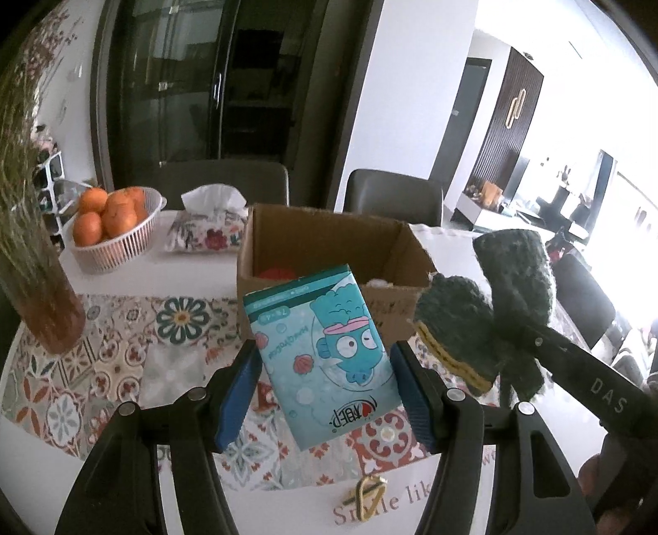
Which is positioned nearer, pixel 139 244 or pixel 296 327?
pixel 296 327

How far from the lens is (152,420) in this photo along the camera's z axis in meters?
0.058

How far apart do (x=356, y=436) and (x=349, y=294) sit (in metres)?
0.254

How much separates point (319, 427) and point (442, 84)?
170.4 cm

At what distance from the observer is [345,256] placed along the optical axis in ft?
1.357

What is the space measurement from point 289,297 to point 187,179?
61.6cm

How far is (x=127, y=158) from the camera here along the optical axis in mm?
1137

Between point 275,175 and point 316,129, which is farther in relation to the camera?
point 316,129

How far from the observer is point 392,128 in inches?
51.39

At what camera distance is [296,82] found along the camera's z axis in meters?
1.240

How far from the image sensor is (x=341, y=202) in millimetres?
1571

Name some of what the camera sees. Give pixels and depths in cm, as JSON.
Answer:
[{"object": "open cardboard box", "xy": [329, 254], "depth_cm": 40.8}, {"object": "floral tissue box", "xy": [207, 229], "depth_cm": 44.7}, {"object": "teal tissue pack", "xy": [324, 354], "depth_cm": 9.9}, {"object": "yellow clip", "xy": [366, 494], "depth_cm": 19.4}]

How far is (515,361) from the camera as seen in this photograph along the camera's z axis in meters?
0.108

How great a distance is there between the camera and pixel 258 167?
59.9 cm

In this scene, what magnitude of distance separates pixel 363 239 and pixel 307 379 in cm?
32.1

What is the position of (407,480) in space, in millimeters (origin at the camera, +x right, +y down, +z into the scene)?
(99, 262, 225)

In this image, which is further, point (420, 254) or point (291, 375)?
point (420, 254)

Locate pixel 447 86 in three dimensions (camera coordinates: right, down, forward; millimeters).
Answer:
(711, -1104, 1141)
